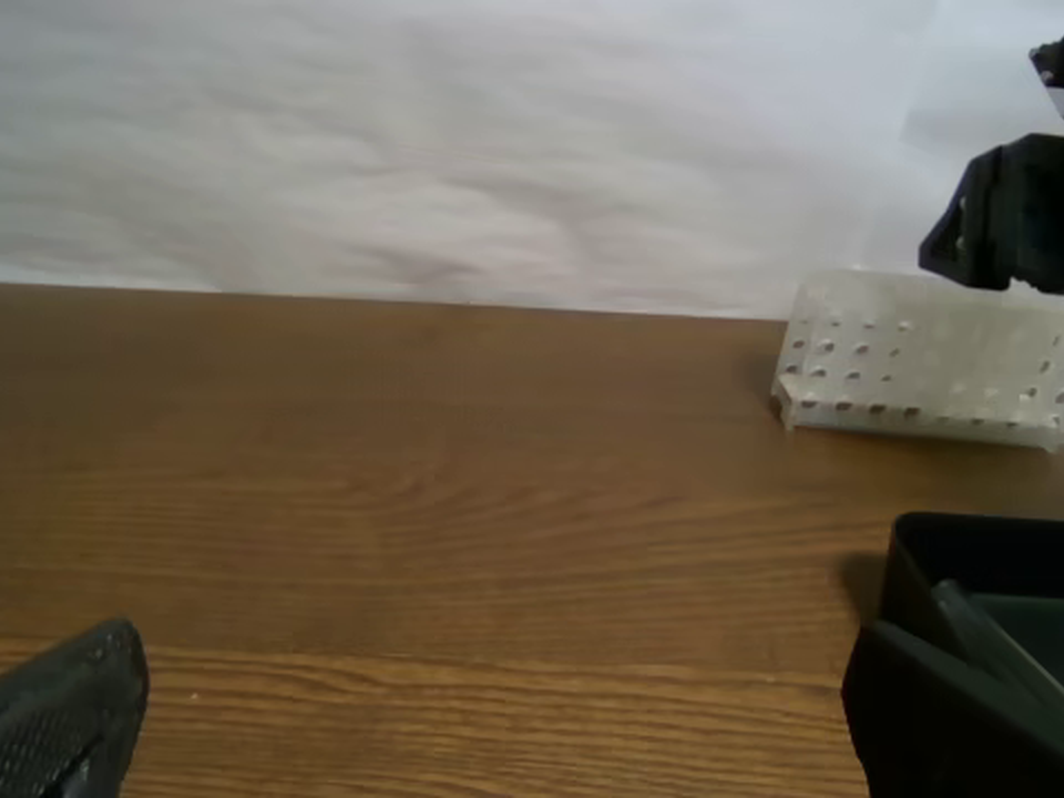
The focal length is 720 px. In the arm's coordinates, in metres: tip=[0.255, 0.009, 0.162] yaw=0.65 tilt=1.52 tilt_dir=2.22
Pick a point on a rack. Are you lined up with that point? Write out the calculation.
Rack: at (938, 355)
Spot straight below the gripper: below the picture
Offset right in the picture ~ 0.274 m
Offset up in the picture ~ 0.341 m
Picture right, in the arm's axes = (cos(yaw), sin(yaw)) = (cos(0.65), sin(0.65)) = (0.796, 0.605)
Picture up, in the arm's axes = (-sin(yaw), cos(yaw)) = (-0.605, 0.796)
Move = offset right * picture right + offset up * picture up = 0.274 * (0.796, 0.605) + 0.341 * (-0.605, 0.796) = (0.012, 0.437) m
New position = tip + move = (0.255, 0.009) + (0.012, 0.437) = (0.267, 0.446) m
Length of the move = sqrt(0.012**2 + 0.437**2) = 0.437 m
Lined up (within 0.02 m)? 0.437 >= 0.02, so no
